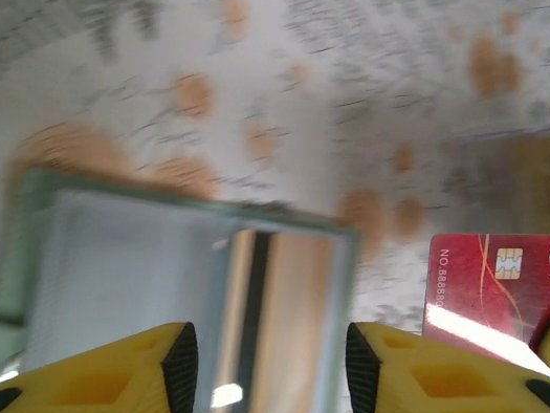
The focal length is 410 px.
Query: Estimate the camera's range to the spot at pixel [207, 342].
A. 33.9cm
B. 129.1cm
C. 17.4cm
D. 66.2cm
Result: C
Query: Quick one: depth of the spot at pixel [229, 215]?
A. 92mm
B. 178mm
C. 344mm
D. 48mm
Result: B
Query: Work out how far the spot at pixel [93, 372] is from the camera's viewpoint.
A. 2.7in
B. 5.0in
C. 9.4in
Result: A
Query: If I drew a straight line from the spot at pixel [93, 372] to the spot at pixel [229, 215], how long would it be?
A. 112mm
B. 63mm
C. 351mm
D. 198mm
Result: A
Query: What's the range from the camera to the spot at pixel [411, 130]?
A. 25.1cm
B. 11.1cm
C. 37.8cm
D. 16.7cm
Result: A
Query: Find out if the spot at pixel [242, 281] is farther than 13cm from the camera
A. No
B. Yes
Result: B
